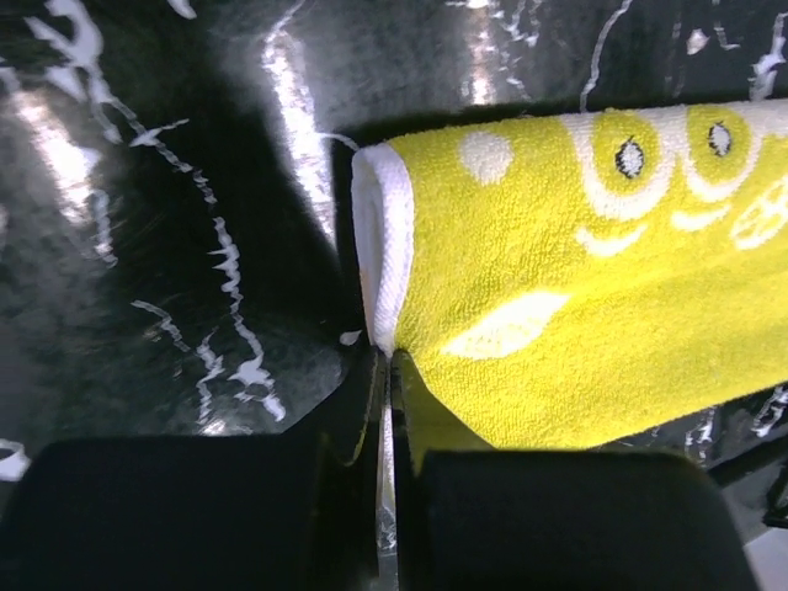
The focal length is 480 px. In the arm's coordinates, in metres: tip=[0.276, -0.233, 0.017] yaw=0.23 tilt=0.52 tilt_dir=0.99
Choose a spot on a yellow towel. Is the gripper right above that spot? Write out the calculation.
Yellow towel: pixel (575, 273)
Spot straight below the gripper: (381, 349)
Offset right in the picture ~ 0.050 m
Offset up in the picture ~ 0.030 m
Picture right, in the arm's axes = (cos(yaw), sin(yaw)) = (cos(0.23), sin(0.23)) = (0.974, 0.228)
Picture up, in the arm's axes = (-sin(yaw), cos(yaw)) = (-0.228, 0.974)
Move = offset right * picture right + offset up * picture up = 0.050 * (0.974, 0.228) + 0.030 * (-0.228, 0.974) = (0.042, 0.041) m
New position = tip + move = (0.276, -0.233) + (0.042, 0.041) = (0.318, -0.192) m
Distance to move = sqrt(0.042**2 + 0.041**2) = 0.059 m
Lined up (within 0.02 m)? 0.059 >= 0.02, so no
